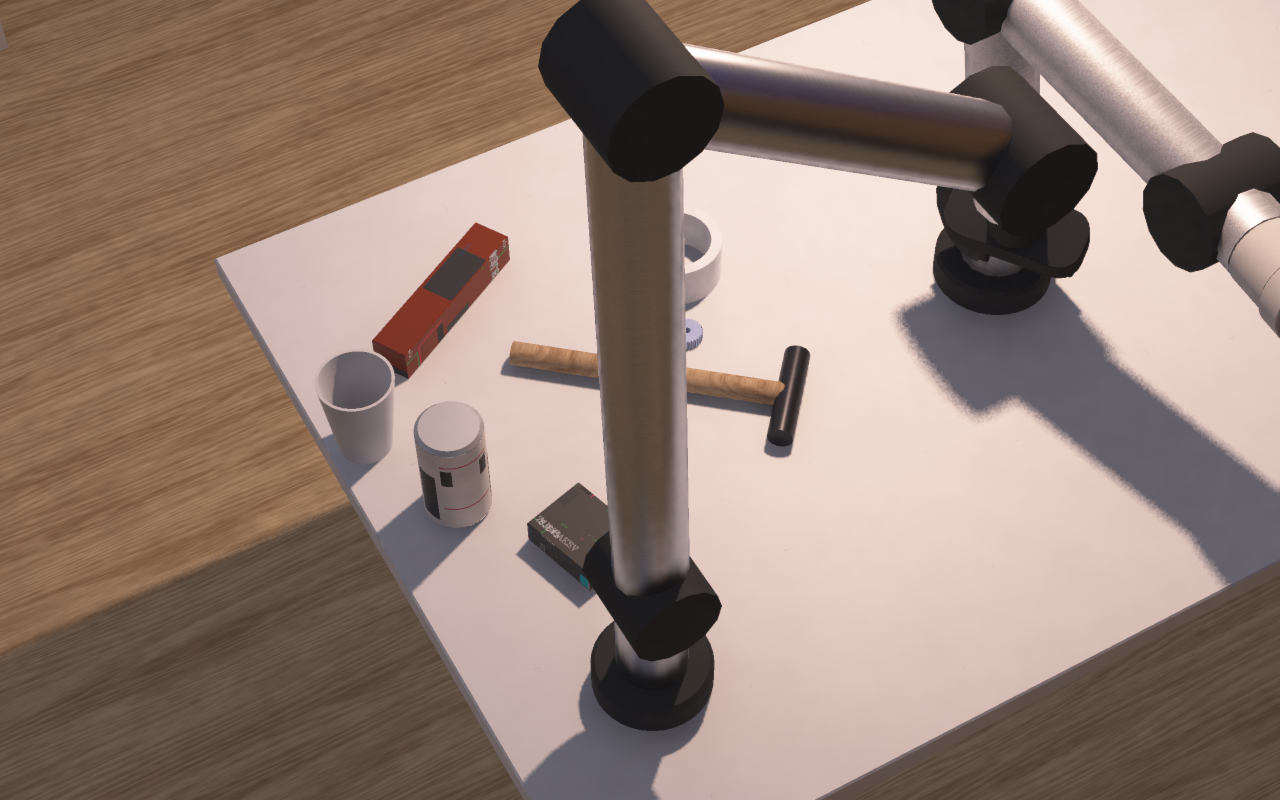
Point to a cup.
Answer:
(358, 403)

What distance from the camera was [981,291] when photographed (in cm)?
223.3

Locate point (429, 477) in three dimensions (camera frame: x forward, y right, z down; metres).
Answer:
(2.038, -0.198, 0.073)

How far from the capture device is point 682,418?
1.656m

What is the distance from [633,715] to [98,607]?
3.745 ft

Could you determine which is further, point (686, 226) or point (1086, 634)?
point (686, 226)

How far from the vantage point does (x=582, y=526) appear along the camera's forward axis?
2062mm

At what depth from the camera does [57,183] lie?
10.871ft

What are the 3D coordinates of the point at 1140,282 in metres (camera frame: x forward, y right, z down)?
(2.284, 0.526, -0.124)

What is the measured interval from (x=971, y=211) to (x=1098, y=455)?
503 millimetres

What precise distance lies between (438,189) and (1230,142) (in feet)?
2.838

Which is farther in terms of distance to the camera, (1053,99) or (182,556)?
(182,556)

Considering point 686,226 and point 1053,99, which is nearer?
point 686,226

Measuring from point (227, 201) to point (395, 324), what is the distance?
45.85 inches

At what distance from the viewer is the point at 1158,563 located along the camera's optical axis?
6.770 ft

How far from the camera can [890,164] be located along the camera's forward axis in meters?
1.495

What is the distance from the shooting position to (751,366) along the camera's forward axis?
221.8cm

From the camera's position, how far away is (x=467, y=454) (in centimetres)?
200.7
